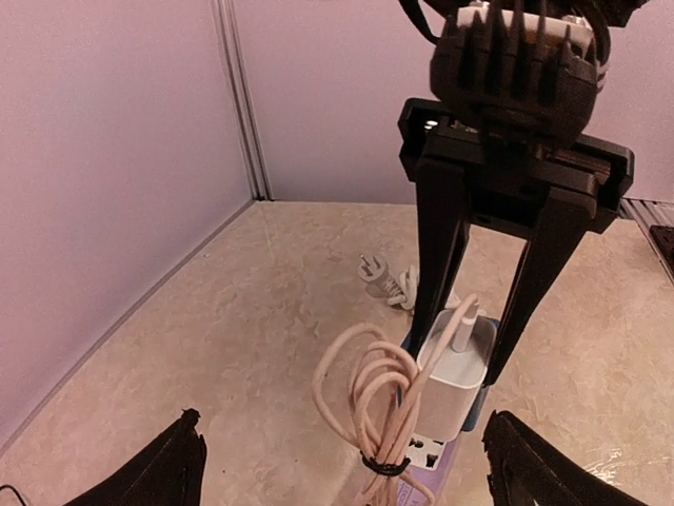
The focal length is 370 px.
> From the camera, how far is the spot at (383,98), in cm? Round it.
approx. 62 centimeters
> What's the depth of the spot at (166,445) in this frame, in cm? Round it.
approx. 8 centimeters
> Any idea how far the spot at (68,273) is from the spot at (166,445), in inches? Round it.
approx. 17 inches
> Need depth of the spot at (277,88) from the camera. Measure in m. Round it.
approx. 0.67 meters
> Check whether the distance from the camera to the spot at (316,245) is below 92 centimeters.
yes
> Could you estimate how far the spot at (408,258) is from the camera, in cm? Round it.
approx. 48 centimeters
